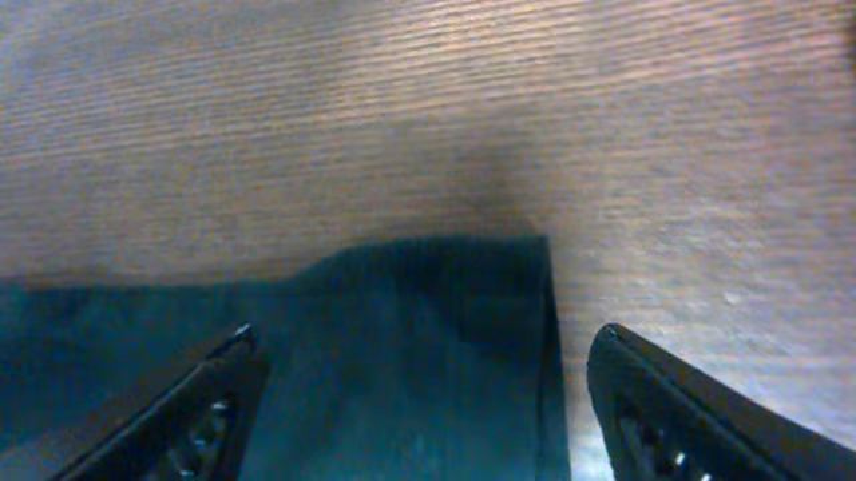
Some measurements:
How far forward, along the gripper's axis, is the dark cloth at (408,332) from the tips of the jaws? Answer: About 0.030m.
